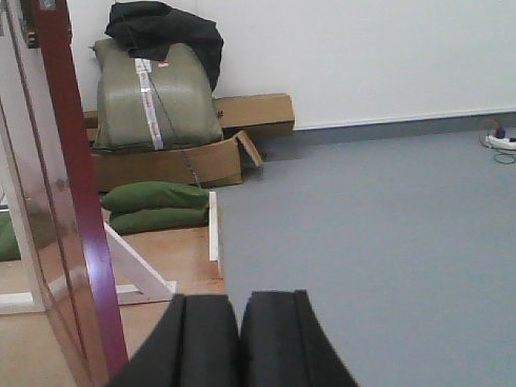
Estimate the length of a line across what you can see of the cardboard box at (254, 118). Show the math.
Actual span: about 22.7 cm
Opposite edges: (253, 96), (256, 137)
Span in pixels = sqrt((256 - 253)^2 + (137 - 96)^2) = 41 px
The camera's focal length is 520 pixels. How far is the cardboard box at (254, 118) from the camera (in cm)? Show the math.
Depth = focal length * actual span / span in pixels = 520 * 22.7 / 41 = 287.9 cm
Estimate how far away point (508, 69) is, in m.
3.168
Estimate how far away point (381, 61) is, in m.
3.097
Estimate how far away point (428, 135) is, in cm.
326.7
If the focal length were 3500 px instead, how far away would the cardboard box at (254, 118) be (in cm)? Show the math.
Depth = focal length * actual span / span in pixels = 3500 * 22.7 / 41 = 1937.8 cm
